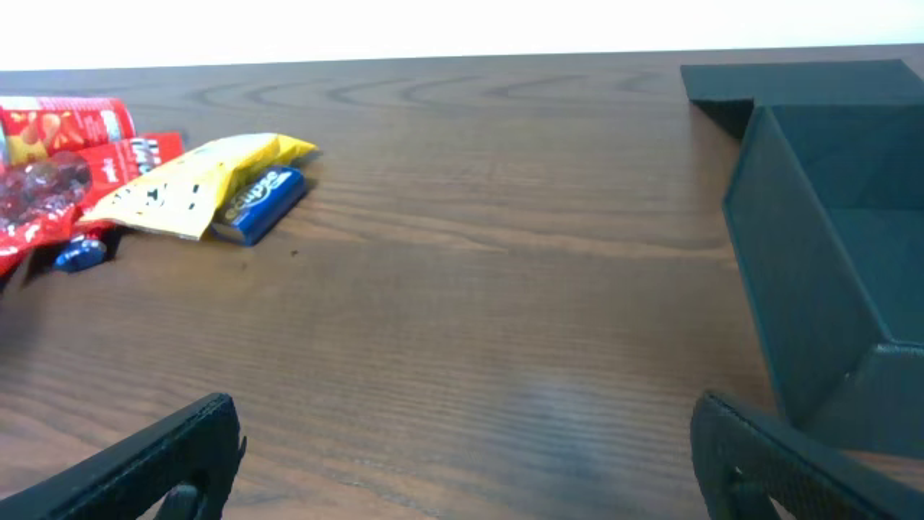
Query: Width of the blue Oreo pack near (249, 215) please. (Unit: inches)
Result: ~1.4 inches
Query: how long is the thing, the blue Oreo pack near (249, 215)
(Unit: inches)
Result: ~3.2 inches
